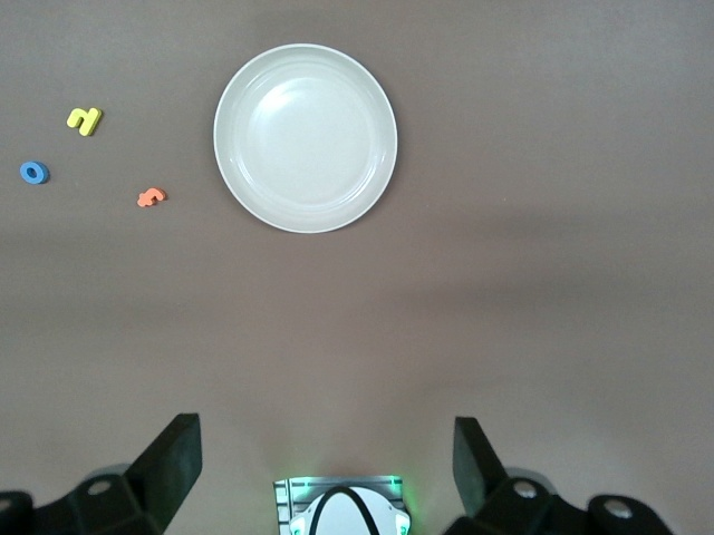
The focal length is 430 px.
| beige plate pixel | column 305, row 137 |
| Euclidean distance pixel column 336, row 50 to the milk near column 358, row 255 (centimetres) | Not in view. |
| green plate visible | No. |
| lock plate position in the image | Lock plate not found. |
